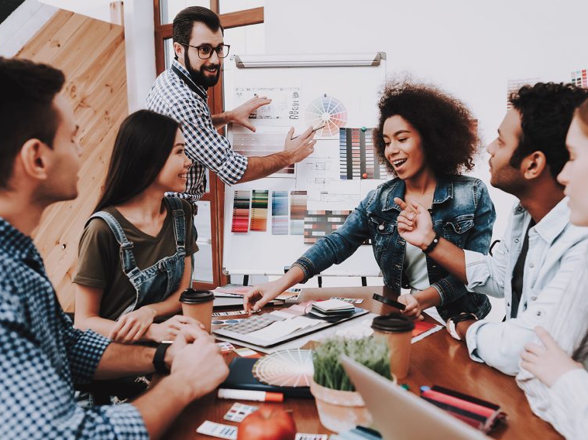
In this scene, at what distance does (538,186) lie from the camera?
1370 mm

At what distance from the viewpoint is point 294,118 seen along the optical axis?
2.46m

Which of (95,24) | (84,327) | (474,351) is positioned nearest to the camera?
(474,351)

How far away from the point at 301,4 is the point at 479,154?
63.8 inches

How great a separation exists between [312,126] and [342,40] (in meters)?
0.99

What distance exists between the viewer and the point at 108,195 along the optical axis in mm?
1574

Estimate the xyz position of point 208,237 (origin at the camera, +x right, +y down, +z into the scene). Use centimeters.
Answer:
(-74, 15, 393)

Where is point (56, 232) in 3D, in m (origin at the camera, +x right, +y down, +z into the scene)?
(-1.93, 0.10, 3.70)

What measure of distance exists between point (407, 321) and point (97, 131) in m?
3.57

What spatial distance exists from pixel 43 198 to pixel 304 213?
1.62m

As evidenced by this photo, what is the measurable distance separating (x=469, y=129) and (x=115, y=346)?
1826 mm

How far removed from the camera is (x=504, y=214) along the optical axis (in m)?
2.89

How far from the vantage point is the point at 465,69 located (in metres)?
2.86

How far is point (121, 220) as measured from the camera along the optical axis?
5.02 ft

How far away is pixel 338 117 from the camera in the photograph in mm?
2439

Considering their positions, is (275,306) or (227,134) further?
(227,134)

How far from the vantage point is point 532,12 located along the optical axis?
2688mm

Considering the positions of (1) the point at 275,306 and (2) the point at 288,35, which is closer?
(1) the point at 275,306

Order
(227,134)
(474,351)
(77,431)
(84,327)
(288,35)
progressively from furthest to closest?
(288,35) → (227,134) → (84,327) → (474,351) → (77,431)

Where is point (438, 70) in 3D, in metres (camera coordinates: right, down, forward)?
(0.91, -0.94, 2.90)

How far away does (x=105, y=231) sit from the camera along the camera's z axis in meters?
1.47

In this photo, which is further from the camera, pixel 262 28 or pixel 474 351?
pixel 262 28

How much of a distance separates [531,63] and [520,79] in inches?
4.0
